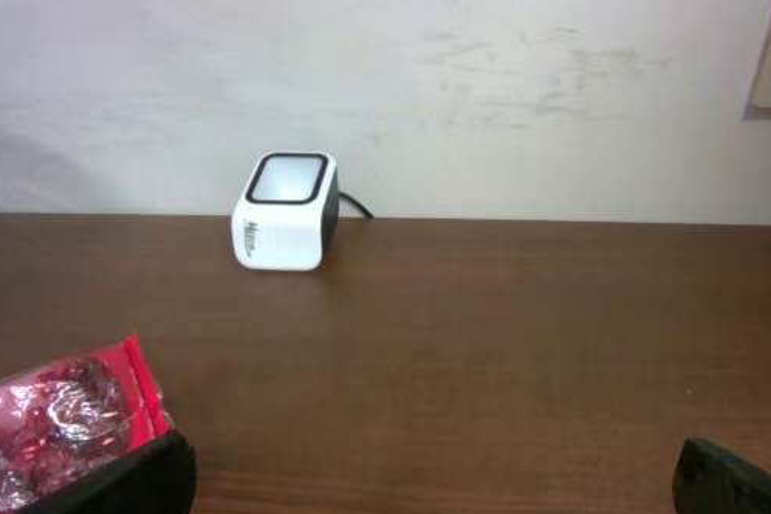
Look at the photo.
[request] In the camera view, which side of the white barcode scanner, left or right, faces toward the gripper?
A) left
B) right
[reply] B)
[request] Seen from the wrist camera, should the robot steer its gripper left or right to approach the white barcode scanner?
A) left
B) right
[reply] A)
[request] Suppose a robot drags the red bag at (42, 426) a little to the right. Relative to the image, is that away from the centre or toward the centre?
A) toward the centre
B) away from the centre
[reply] A)
